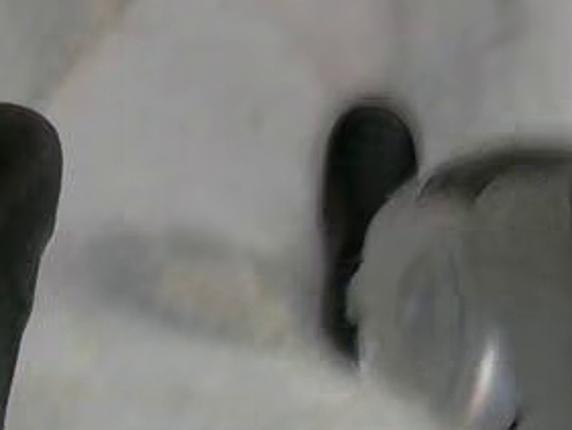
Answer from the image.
[request] please estimate depth for the spot at (19, 135)
Roughly is fine.
[reply] Roughly 4 inches.
[request] What depth does the camera see the spot at (169, 215) at? Roughly is fine.
[reply] Around 25 inches.
[request] If you measured straight from the spot at (393, 66) to the spot at (86, 51) with a ruler, what would you get? Roughly is fine.
[reply] approx 9 inches
[request] How far is the spot at (86, 51) from me, looking through this camera? Roughly is fine.
[reply] 24 inches, roughly.
